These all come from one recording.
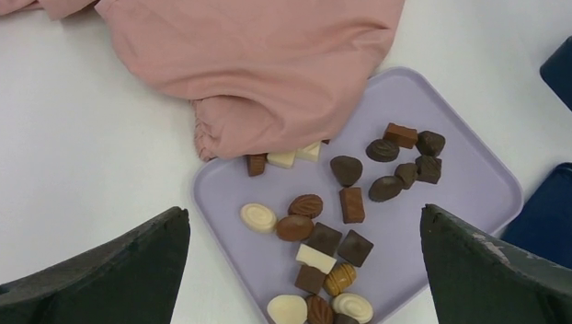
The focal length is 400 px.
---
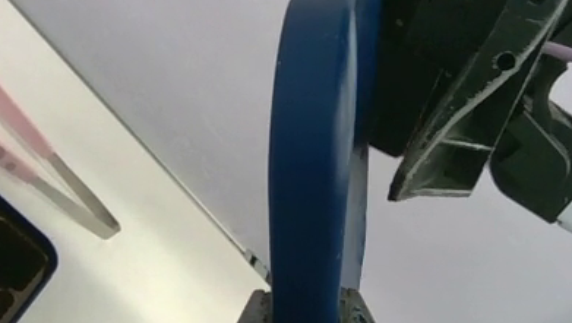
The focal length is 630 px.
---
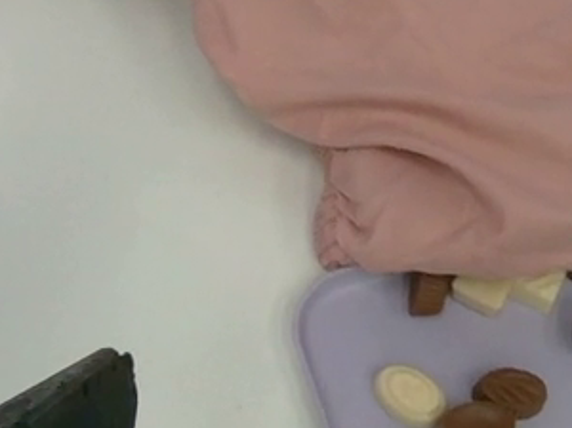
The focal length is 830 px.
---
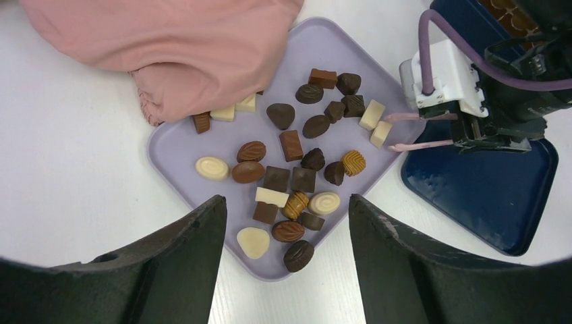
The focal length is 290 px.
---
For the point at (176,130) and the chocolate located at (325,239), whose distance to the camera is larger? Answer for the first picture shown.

The point at (176,130), it's more distant.

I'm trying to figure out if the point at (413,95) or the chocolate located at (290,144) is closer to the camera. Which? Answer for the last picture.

The nearer one is the point at (413,95).

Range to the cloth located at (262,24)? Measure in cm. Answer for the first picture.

Approximately 45.2 cm.

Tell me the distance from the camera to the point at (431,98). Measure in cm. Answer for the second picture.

About 30.2 cm from the camera.

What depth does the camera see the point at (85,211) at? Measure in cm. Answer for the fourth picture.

Approximately 30.3 cm.

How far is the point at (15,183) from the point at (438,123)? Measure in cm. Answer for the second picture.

Around 37.7 cm.

